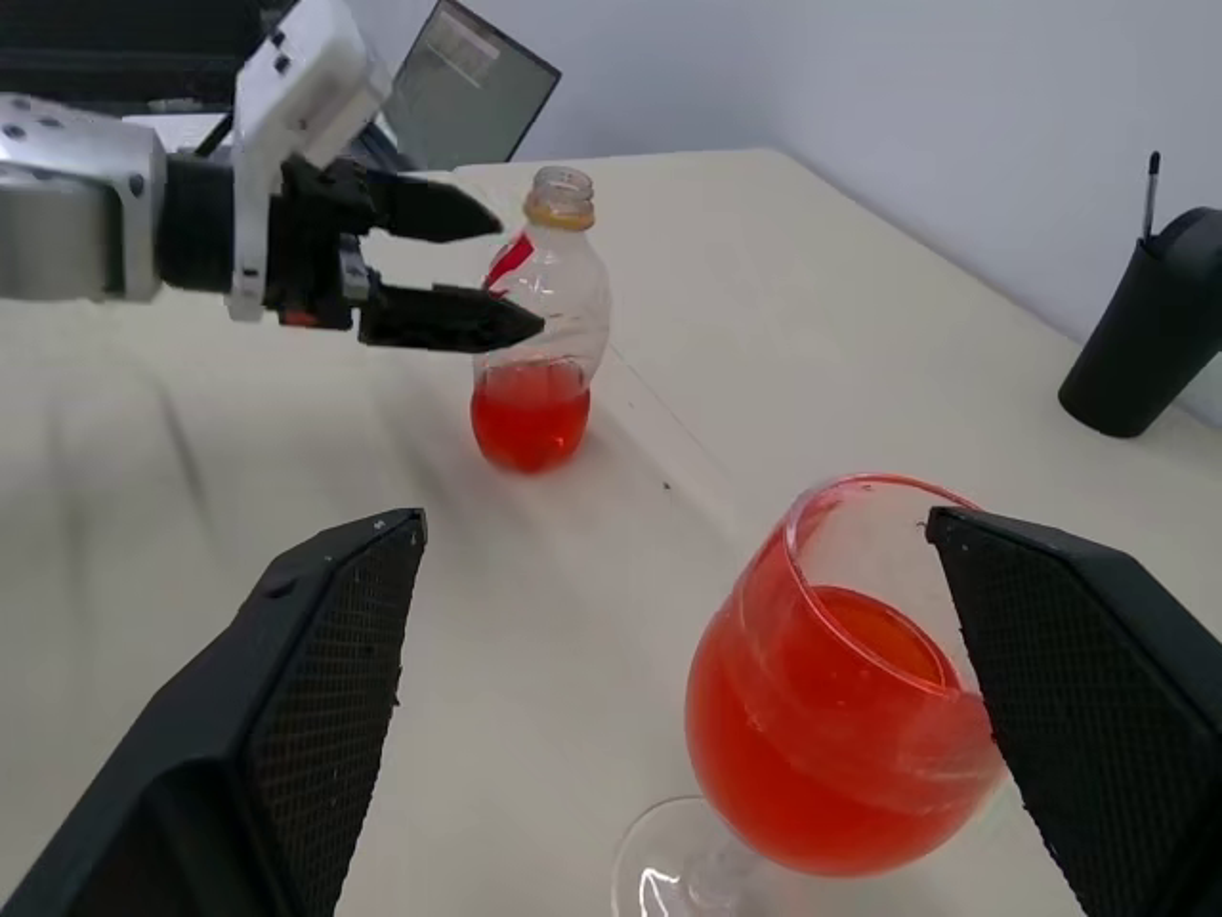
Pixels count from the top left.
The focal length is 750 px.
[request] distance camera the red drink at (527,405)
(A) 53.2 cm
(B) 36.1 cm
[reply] (B) 36.1 cm
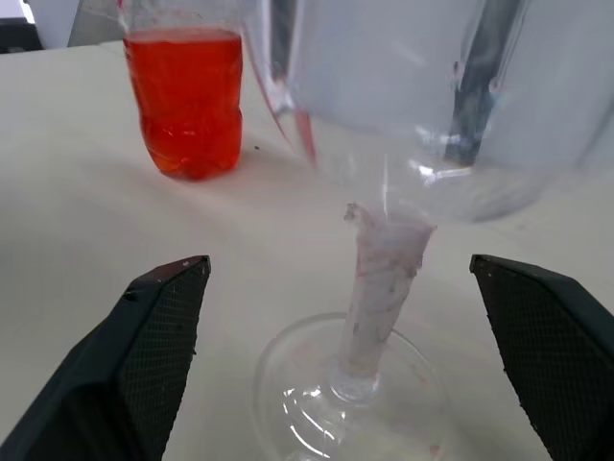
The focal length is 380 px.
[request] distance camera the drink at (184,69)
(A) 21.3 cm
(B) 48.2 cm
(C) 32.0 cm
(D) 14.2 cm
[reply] (A) 21.3 cm
